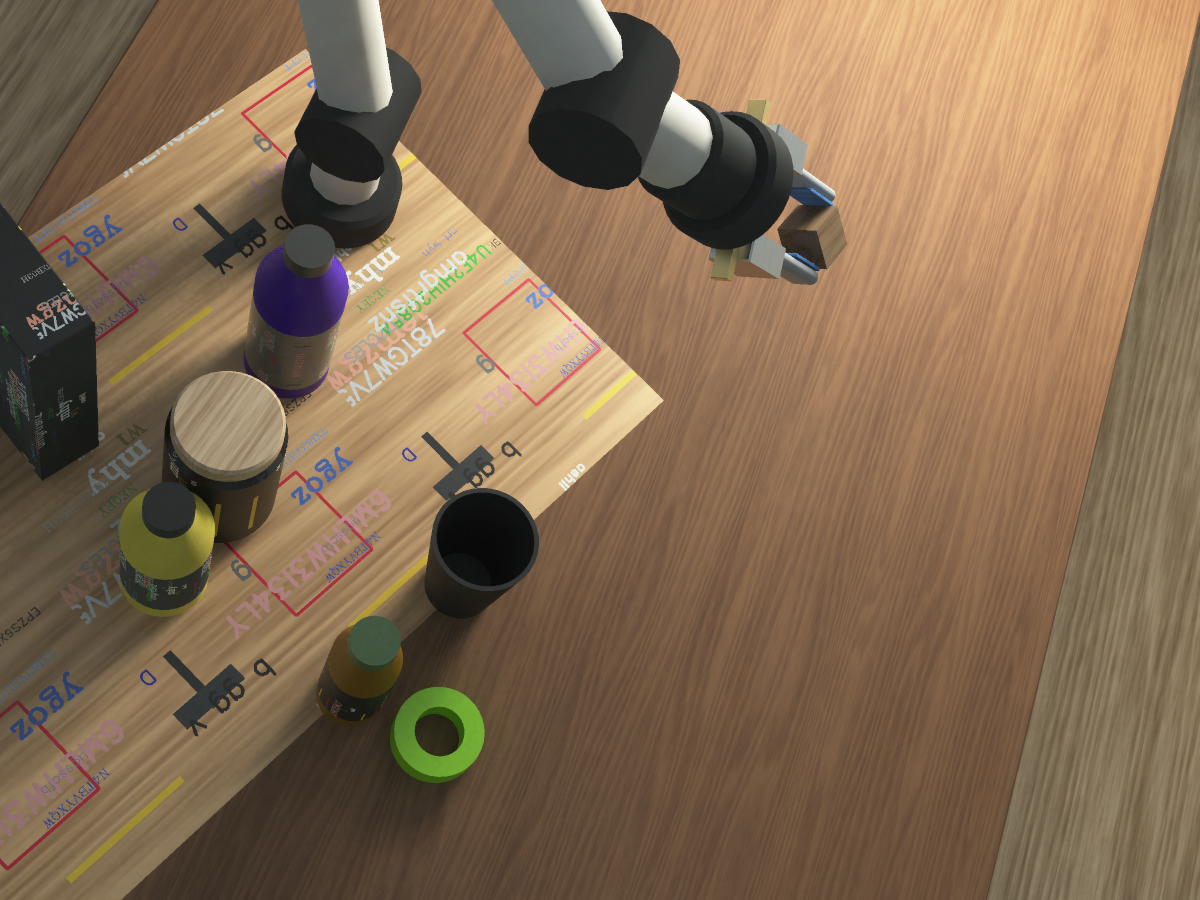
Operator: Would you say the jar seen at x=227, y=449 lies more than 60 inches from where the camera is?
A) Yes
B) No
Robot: B
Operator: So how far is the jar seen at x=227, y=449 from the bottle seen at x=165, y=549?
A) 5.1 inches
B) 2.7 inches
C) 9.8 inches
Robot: B
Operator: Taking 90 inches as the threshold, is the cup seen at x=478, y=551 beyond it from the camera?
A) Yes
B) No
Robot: B
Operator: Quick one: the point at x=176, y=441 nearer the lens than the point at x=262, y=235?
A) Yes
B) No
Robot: A
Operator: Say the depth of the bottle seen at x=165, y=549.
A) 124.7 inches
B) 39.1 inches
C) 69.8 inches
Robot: B
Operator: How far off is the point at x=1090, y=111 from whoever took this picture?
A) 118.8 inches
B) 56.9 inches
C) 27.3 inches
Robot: B
